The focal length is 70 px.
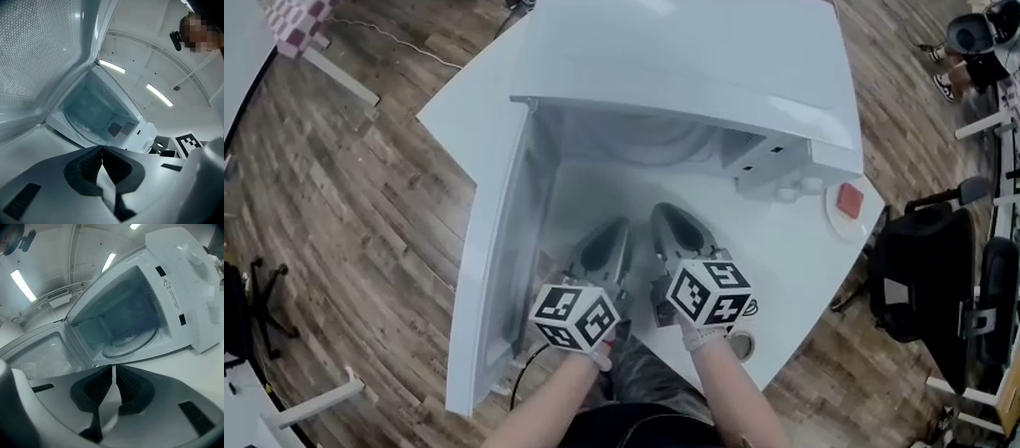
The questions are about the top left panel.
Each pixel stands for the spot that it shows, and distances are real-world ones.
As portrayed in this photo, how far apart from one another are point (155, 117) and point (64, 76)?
5440 mm

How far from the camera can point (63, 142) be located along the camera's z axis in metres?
0.15

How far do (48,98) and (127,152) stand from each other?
0.17m

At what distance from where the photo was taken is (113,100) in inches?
13.49

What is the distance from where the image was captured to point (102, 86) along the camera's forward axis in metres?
0.22

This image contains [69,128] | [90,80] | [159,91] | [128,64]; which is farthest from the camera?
[128,64]

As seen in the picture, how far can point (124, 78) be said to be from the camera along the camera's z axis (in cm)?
355.1

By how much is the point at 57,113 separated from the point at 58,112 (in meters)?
0.02

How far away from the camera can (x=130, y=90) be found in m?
4.05

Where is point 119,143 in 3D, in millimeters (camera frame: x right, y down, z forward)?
(37, 141, 280)

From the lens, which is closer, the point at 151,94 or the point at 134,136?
the point at 134,136

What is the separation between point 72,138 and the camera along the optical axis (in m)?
0.17

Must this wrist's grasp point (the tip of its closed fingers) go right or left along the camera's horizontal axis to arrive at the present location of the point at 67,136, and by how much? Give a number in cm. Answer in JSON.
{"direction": "left", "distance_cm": 11.9}

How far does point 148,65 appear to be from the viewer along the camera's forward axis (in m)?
2.20

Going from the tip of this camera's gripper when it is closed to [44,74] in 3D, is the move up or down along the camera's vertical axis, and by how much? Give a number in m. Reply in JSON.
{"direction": "up", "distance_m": 0.110}

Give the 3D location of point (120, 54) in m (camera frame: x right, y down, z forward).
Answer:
(0.440, -2.517, 2.424)

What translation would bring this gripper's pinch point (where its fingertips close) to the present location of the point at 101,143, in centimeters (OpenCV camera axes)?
(-3.2, 7.3, 14.2)

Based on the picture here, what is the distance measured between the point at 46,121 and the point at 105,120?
381mm

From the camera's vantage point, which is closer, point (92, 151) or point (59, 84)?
point (92, 151)

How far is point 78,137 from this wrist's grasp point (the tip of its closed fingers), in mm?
115

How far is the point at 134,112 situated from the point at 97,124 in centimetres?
29.0

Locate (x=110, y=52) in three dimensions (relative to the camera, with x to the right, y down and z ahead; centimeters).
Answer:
(2.5, -276.7, 249.8)

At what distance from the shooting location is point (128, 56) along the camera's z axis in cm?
231.8

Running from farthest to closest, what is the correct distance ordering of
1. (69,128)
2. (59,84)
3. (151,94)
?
1. (151,94)
2. (69,128)
3. (59,84)

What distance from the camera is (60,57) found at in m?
0.06

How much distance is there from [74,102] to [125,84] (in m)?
4.04
